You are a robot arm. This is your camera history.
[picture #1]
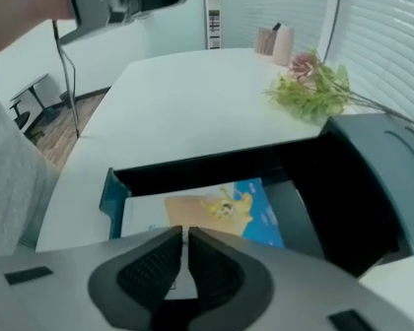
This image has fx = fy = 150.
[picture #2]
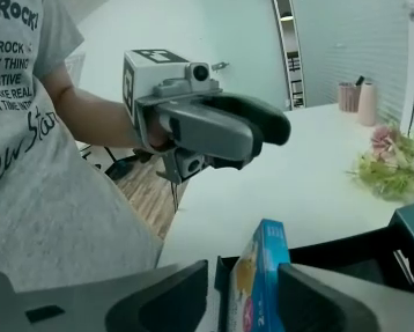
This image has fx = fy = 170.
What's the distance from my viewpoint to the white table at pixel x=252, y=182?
377 millimeters
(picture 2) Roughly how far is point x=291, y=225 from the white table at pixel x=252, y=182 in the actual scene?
143 millimeters
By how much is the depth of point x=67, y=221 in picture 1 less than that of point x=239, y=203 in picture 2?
205 millimeters
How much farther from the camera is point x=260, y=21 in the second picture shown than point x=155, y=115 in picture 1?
1383 millimeters
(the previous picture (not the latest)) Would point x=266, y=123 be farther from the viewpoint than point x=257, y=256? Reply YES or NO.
YES
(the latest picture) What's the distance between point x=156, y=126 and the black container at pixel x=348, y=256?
284 millimeters
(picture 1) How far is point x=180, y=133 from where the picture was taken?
223 millimeters
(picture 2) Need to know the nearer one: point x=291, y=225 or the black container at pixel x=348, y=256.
the black container at pixel x=348, y=256
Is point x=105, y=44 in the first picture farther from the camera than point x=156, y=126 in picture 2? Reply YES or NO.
YES
